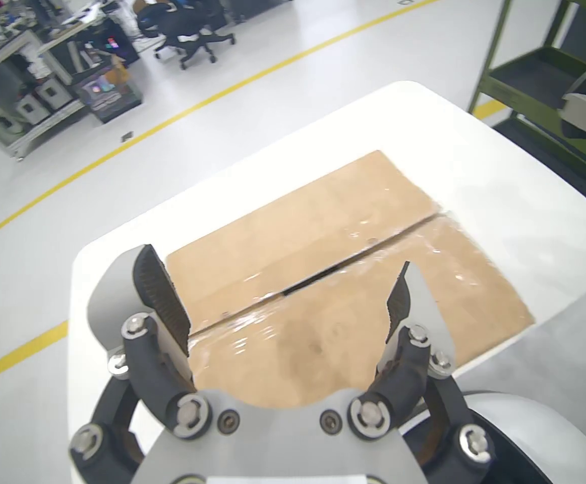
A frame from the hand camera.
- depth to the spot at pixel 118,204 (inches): 62
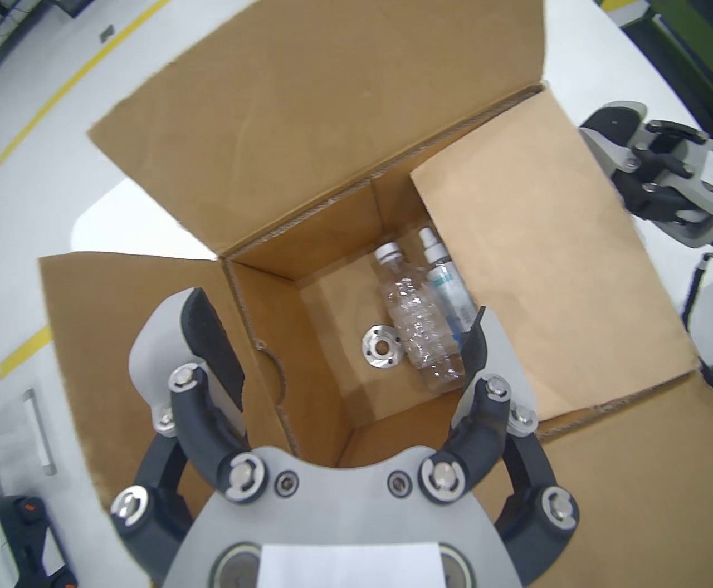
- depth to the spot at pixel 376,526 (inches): 2
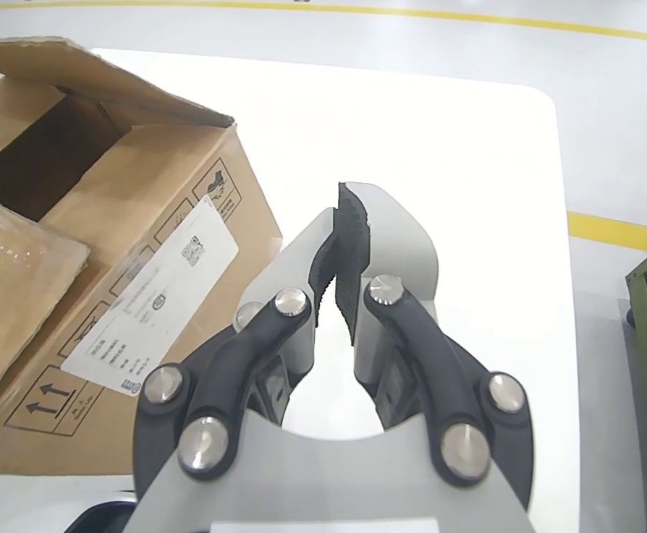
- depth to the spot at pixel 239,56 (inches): 69
